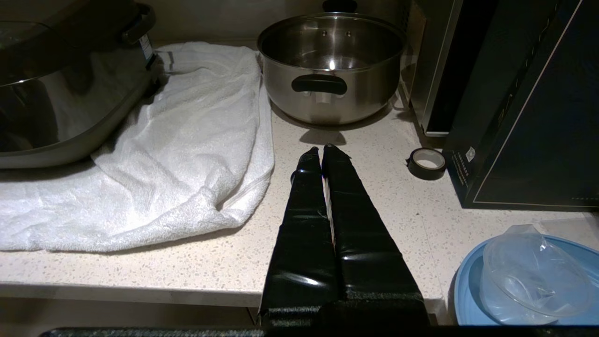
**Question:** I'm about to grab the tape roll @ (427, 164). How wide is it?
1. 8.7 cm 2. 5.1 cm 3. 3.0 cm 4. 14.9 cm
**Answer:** 2

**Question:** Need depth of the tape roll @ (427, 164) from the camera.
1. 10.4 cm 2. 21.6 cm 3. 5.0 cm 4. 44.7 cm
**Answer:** 4

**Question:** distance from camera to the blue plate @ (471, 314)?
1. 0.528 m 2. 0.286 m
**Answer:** 2

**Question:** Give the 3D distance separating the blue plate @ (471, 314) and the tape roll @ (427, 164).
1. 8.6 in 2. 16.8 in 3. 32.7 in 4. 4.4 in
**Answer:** 1

